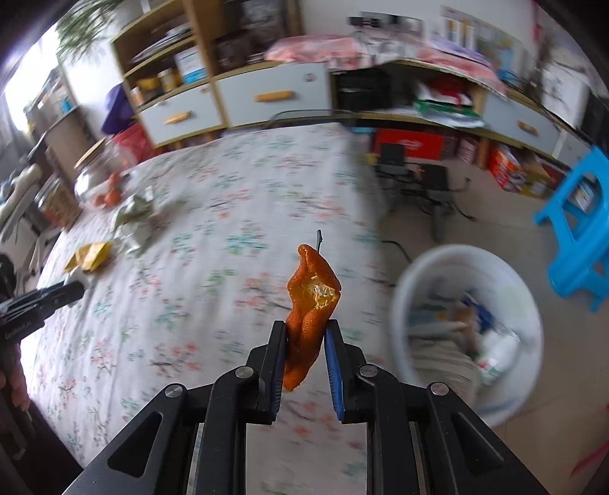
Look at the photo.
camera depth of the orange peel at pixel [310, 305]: 0.109 m
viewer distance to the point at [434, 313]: 0.261 m
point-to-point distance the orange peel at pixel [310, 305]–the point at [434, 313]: 0.225 m
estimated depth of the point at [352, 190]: 0.261 m
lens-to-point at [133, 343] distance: 0.188 m
